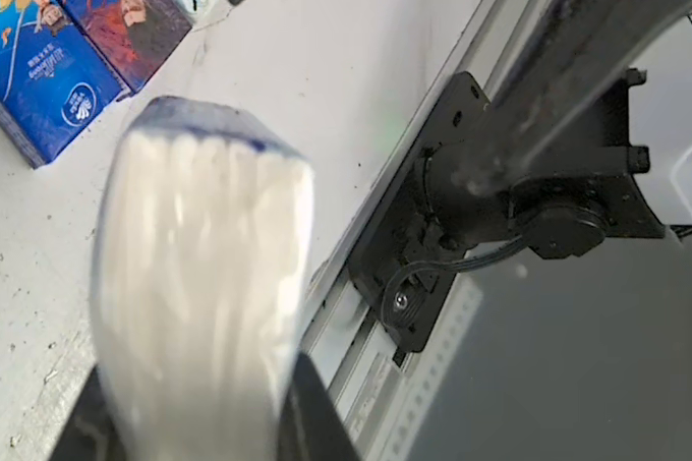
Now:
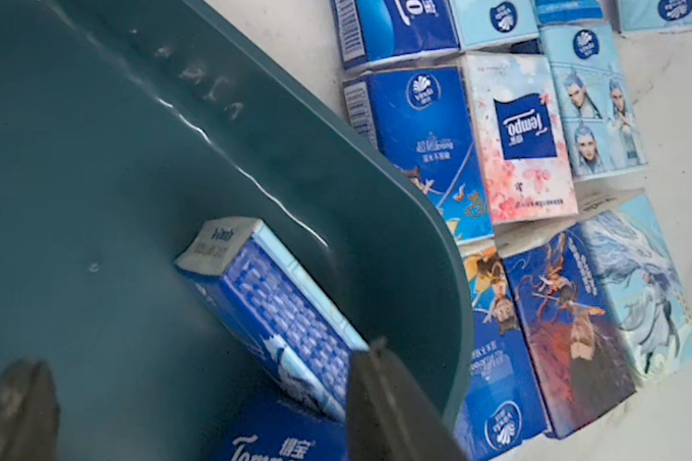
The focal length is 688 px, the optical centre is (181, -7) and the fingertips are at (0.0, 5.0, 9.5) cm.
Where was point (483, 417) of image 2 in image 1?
[57, 106]
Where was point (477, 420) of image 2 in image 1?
[52, 111]
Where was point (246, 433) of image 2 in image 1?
out of view
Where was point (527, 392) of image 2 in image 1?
[94, 70]
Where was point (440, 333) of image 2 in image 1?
out of view
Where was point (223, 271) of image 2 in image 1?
out of view
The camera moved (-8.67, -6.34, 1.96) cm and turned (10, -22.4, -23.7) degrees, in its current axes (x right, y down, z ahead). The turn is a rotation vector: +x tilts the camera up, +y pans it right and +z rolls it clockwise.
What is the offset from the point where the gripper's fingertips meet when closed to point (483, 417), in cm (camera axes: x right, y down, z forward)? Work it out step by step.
Same point in image 1: (57, 106)
Lens distortion: small
Without the rotation = (57, 106) rotated by (-10, 22.4, 23.7) degrees = (260, 225)
Disparity in x = 260 - 483 = -223 px
Pixels from centre = 260 - 181 = 79 px
Depth = (focal length * move right - pixels from centre * move ahead) / disparity = (688 * (-8.67) - 79 * 1.96) / (-223) = (-5964.96 - 154.84) / (-223) = -6119.8 / (-223) = 27.4 cm
Right of the camera ≈ 12.0 cm
Down from the camera ≈ 15.8 cm
Offset = (right, down, depth) - fingertips = (12.0, 15.8, 27.4) - (0.0, 5.0, 9.5) = (12.0, 10.8, 17.9) cm
Is that point where the fingertips would close? no
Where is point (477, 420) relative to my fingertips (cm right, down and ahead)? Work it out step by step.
Same point in image 1: (52, 111)
Lens distortion: small
Without the rotation = (52, 111) rotated by (-10, 22.4, 23.7) degrees = (254, 227)
Disparity in x = 254 - 477 = -223 px
Pixels from centre = 254 - 181 = 73 px
Depth = (focal length * move right - pixels from centre * move ahead) / disparity = (688 * (-8.67) - 73 * 1.96) / (-223) = (-5964.96 - 143.08) / (-223) = -6108.04 / (-223) = 27.4 cm
Right of the camera ≈ 11.7 cm
Down from the camera ≈ 16.0 cm
Offset = (right, down, depth) - fingertips = (11.7, 16.0, 27.4) - (0.0, 5.0, 9.5) = (11.7, 11.0, 17.9) cm
Is that point where the fingertips would close? no
